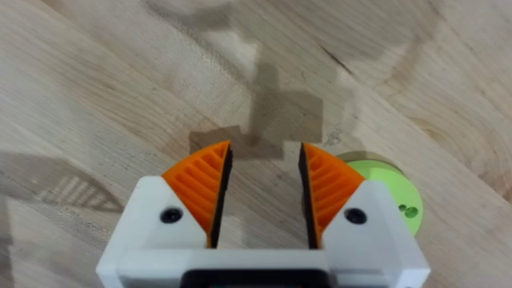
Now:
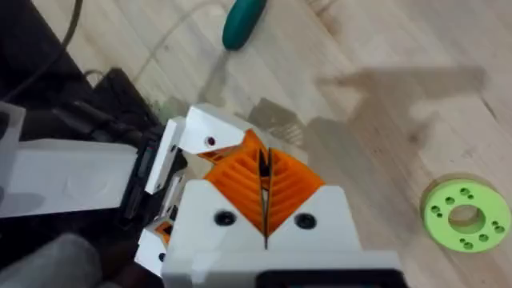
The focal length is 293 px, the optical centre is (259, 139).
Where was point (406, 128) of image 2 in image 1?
[238, 128]
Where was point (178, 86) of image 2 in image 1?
out of view
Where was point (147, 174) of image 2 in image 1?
out of view
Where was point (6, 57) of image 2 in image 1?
out of view
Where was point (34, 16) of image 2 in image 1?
out of view
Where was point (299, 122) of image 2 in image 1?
[79, 171]
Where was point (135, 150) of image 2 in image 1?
out of view
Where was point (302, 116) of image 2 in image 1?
[76, 159]
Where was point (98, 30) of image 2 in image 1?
out of view
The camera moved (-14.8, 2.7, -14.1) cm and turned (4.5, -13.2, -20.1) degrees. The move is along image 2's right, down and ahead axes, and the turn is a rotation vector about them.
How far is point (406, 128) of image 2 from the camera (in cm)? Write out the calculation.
Match in image 1: (238, 128)
Lens distortion: small
Without the rotation = (238, 128) rotated by (-4.5, 13.2, 20.1) degrees = (306, 156)
Shift in x = 306 - 406 = -100 px
Pixels from centre = 306 - 259 = 47 px
Depth = (focal length · move right - pixels from centre · move ahead) / shift = (293 · (-14.8) - 47 · (-14.1)) / (-100) = (-4336.4 - (-662.7)) / (-100) = -3673.7 / (-100) = 36.7 cm
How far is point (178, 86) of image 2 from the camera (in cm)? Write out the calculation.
Match in image 1: out of view, so can't triangulate
Estimated depth ≈ 45.3 cm
